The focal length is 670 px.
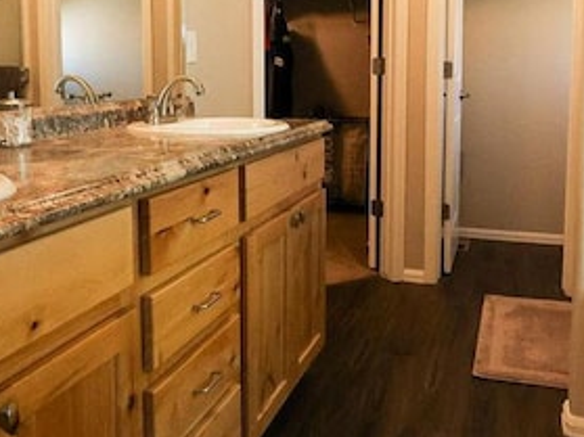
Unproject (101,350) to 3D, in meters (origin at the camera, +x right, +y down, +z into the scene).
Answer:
(-0.31, 0.21, 1.09)

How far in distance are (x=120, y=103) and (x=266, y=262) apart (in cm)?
74

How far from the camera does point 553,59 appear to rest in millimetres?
3982

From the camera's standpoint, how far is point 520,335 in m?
2.83

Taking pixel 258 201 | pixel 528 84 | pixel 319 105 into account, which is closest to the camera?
pixel 258 201

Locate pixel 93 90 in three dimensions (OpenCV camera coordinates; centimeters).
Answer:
(-61, -39, 198)

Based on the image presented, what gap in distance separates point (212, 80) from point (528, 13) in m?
2.33

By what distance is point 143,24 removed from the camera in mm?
2108

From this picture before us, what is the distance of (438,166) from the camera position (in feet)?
10.9

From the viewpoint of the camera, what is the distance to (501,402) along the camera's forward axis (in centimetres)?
229

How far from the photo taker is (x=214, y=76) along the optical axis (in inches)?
101

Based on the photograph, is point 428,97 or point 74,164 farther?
point 428,97

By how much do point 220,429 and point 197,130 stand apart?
82 centimetres

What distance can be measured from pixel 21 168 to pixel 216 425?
0.74m

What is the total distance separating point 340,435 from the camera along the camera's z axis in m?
2.08

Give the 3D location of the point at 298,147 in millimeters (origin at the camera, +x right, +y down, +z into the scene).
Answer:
(16, -223, 2032)

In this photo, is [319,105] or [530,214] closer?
[530,214]

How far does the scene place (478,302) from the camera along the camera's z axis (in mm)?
3218

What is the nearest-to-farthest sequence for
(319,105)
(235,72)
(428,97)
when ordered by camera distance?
(235,72)
(428,97)
(319,105)

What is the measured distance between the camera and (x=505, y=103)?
4112mm

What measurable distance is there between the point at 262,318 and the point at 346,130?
324 cm

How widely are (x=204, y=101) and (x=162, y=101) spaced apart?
0.38 meters

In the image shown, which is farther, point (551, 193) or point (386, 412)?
point (551, 193)
